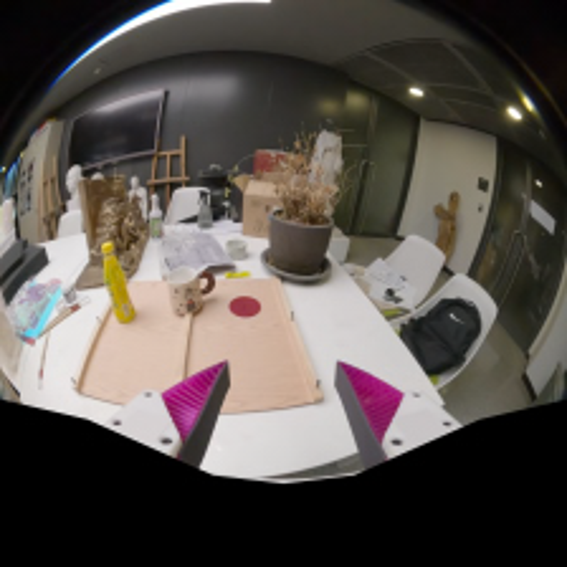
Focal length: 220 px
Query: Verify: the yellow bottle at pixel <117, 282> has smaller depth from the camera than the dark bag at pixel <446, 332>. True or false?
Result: True.
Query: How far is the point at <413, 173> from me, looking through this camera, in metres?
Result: Approx. 3.289 m.
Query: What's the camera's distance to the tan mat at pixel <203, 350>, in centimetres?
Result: Approx. 47.6 cm.
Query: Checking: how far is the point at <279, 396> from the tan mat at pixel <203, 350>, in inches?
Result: Approx. 8.1 in.
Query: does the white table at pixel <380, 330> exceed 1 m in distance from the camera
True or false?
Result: False.
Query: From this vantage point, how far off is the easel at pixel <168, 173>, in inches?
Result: Approx. 82.6 in.
